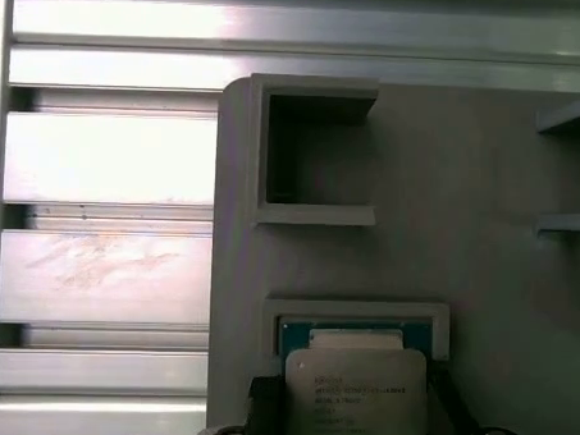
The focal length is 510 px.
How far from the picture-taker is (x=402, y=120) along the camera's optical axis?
0.167m

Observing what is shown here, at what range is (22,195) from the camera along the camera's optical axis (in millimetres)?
177

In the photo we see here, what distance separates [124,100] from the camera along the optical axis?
0.177 metres

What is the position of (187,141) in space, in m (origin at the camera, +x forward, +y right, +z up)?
(0.175, -0.035, 0.026)

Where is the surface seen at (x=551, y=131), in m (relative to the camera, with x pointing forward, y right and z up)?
(0.161, 0.086, 0.028)

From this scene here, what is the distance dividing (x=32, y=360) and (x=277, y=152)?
0.108 meters

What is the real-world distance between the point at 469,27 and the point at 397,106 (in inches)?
1.64

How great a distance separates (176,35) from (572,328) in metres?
0.169

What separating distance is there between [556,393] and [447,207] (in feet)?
0.239

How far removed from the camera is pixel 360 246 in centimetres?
16.7

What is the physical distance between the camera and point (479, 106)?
0.546ft

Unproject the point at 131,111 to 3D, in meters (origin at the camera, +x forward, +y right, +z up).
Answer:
(0.177, -0.055, 0.037)

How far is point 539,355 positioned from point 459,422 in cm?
6.2

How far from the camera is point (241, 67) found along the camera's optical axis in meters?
0.175

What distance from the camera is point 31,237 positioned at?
0.177 m

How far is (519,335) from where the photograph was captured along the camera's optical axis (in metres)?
0.167

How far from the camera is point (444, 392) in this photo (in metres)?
0.140

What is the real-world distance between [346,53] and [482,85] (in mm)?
49
